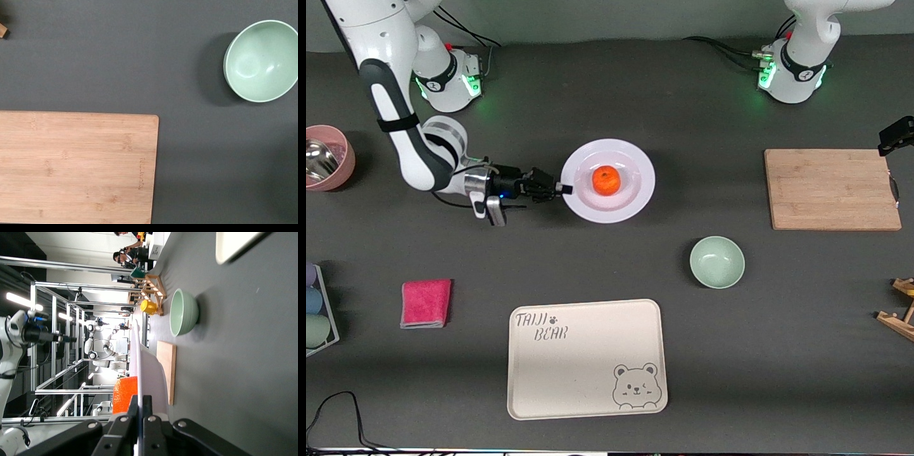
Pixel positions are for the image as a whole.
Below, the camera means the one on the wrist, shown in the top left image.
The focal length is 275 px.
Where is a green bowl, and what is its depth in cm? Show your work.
Location: (264, 61)
Edges: (238, 34), (291, 87)
Apparent span = √((291 - 238)² + (87 - 34)²) = 75 px
Real span ≈ 13.4 cm
Depth = focal length · real span / apparent span = 275 · 13.4 / 75 = 49.1 cm
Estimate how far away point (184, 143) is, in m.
0.553
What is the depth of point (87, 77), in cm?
51.8
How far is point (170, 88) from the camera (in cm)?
52.4
